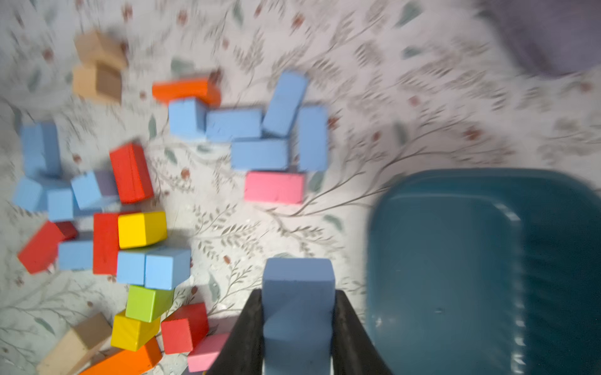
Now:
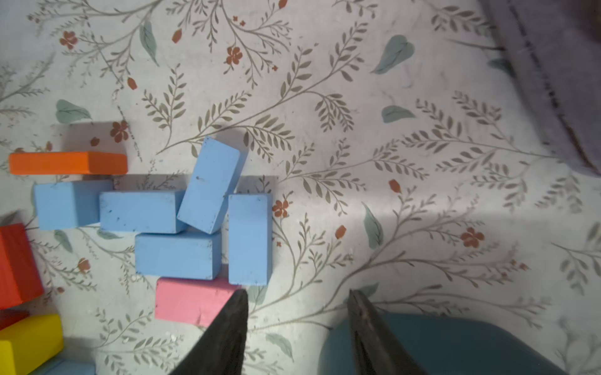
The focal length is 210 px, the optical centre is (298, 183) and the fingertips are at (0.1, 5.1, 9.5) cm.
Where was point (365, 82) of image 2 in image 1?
[389, 32]
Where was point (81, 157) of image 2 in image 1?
[201, 83]
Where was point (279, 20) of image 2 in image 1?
out of view
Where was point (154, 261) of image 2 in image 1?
[245, 158]
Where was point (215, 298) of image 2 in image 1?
[289, 181]
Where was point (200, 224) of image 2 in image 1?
[278, 128]
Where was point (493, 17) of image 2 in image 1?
out of view
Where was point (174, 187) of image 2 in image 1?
[257, 108]
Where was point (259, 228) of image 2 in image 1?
[319, 130]
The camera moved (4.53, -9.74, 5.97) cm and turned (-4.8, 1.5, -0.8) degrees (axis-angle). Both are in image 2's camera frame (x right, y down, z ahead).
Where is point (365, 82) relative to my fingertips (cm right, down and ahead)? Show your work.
Same point in image 1: (389, 32)
Lens distortion: small, but non-square pixels can throw off triangulation
Depth by eye ≈ 15.2 cm
Right of the camera ≈ 4.9 cm
Down from the camera ≈ -6.9 cm
Offset = (right, down, depth) - fingertips = (4.9, -6.9, 15.2) - (0.1, 5.1, 9.5) = (4.8, -12.0, 5.7) cm
If I closed now, would that point be between the fingertips? no
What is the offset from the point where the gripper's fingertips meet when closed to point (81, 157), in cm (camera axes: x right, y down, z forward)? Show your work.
Same point in image 1: (201, 83)
Lens distortion: small
Without the rotation = (201, 83) rotated by (4.8, -1.5, 0.8) degrees = (191, 57)
Shift in x = 191 - 81 = 110 px
Pixels from centre = 191 - 298 = -107 px
Depth = (focal length · move right - pixels from centre · move ahead) / shift = (210 · 4.53 - (-107) · 5.97) / 110 = (951.3 - (-638.79)) / 110 = 1590.09 / 110 = 14.5 cm
Right of the camera = (x - centre x) · depth / focal length = (81 - 298) · 14.5 / 210 = -15.0 cm
Down from the camera = (y - centre y) · depth / focal length = (157 - 183) · 14.5 / 210 = -1.8 cm
Offset = (right, down, depth) - fingertips = (-15.0, -1.8, 14.5) - (0.1, 5.1, 9.5) = (-15.1, -6.9, 5.0) cm
If I closed now, would that point be between the fingertips? no
